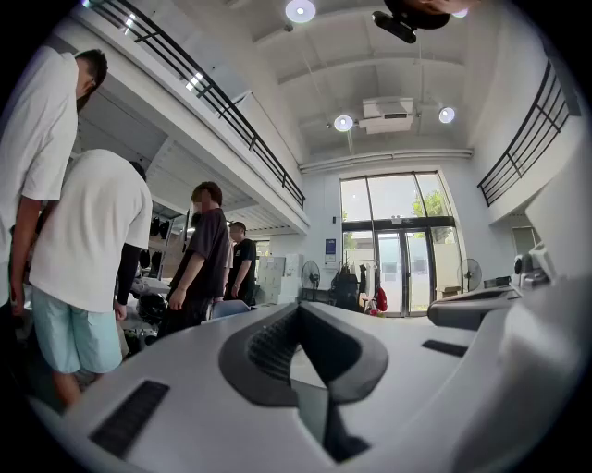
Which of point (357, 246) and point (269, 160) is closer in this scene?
point (269, 160)

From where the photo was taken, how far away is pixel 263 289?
3883 millimetres

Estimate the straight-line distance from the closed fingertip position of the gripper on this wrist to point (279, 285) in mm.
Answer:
3924

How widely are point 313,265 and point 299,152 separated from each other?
148.29 inches

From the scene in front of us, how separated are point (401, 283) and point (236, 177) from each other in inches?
183.28

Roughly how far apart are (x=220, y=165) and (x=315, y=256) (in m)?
3.337

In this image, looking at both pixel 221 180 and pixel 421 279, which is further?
pixel 421 279

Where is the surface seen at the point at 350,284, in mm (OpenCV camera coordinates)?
(1120, 1001, 2715)

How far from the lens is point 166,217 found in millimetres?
1546

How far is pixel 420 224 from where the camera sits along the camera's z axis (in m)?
3.355

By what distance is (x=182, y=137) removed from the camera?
1179mm

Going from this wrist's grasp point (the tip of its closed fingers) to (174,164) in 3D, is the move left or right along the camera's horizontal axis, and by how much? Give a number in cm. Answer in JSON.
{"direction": "left", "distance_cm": 217.9}

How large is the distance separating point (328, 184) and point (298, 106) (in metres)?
2.688

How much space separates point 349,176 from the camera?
15.255ft

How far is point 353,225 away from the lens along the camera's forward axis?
4143 mm

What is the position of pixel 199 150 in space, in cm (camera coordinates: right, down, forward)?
(-125.7, -112.1, 142.6)

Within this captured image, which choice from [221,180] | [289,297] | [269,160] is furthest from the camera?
[289,297]

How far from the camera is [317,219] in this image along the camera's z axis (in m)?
4.446

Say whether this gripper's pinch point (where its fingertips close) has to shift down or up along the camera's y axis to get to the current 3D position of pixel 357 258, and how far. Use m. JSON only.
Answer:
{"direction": "down", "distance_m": 0.594}

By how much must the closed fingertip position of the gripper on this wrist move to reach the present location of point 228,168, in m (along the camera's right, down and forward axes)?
(-0.990, -1.043, 1.696)

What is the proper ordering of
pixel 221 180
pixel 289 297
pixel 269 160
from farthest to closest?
1. pixel 289 297
2. pixel 269 160
3. pixel 221 180

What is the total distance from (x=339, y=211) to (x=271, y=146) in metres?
2.763

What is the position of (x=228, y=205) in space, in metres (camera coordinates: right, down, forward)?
(-1.762, -0.794, 3.352)

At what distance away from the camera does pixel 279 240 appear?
471.0 centimetres

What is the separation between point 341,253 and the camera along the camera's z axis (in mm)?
3910

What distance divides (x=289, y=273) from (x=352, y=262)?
1.783 m

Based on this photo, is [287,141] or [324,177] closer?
[287,141]
